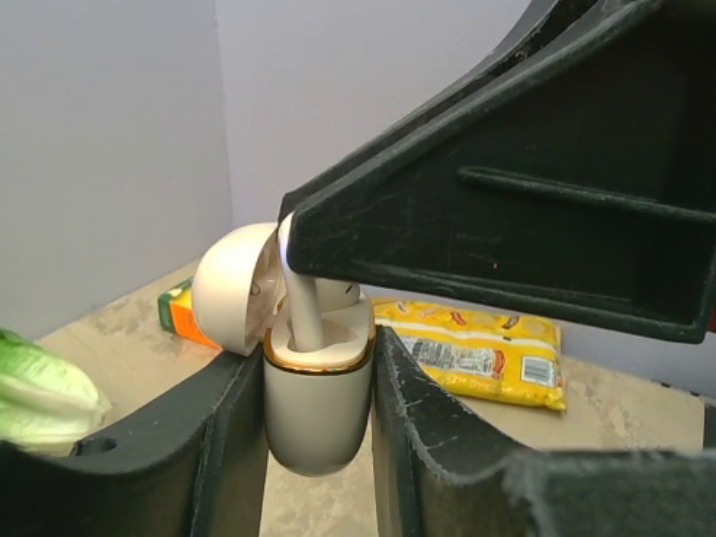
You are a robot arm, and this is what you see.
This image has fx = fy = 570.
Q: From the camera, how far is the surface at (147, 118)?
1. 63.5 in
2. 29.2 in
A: 2. 29.2 in
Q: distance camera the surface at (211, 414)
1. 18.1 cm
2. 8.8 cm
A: 2. 8.8 cm
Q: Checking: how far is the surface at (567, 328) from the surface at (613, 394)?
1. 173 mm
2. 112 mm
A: 2. 112 mm
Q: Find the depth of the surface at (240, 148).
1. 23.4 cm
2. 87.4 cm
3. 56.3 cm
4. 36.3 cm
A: 2. 87.4 cm
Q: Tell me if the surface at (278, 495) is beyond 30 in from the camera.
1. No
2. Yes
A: 1. No
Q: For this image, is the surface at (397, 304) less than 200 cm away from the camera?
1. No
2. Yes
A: 2. Yes
